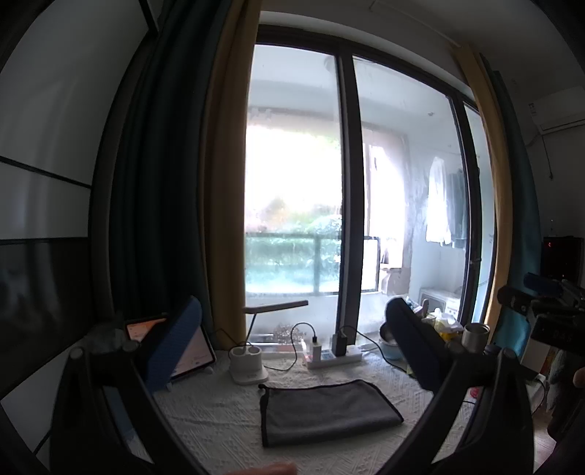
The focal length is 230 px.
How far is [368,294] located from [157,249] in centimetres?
81.0

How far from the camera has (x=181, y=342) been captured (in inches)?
3.24

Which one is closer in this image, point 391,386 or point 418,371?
point 418,371

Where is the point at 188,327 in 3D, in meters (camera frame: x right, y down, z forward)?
(-0.047, 0.042, 0.089)

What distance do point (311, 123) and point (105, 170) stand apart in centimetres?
76.7

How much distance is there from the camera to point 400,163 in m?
0.896

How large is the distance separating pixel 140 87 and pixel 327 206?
81.6 cm

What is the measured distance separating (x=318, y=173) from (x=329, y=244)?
0.904 ft

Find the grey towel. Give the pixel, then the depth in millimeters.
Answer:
(329, 411), 392 millimeters

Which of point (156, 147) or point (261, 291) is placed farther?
point (261, 291)

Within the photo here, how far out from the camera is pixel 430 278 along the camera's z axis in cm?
98.8

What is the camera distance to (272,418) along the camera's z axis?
36.5 centimetres

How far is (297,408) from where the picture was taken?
0.406 m

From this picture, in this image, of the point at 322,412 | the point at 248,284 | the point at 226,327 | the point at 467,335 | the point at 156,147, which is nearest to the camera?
the point at 322,412

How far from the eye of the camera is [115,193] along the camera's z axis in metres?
0.497

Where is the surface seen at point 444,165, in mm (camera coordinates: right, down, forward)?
(847, -391, 976)

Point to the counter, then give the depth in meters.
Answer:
(208, 413), 0.358 meters

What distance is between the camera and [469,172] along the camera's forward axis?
0.961m

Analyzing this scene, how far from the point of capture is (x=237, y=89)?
1.879ft
